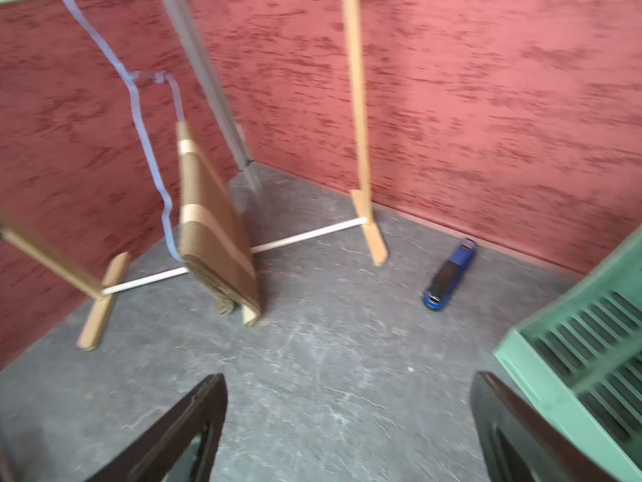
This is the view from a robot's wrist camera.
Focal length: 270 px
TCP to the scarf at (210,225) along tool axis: 314 millimetres.
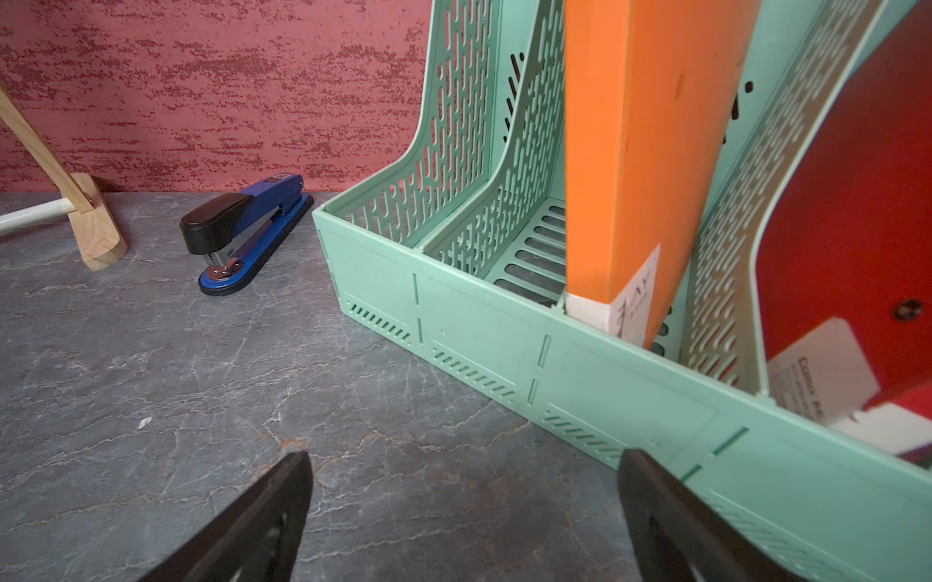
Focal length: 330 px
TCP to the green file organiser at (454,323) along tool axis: 101 millimetres.
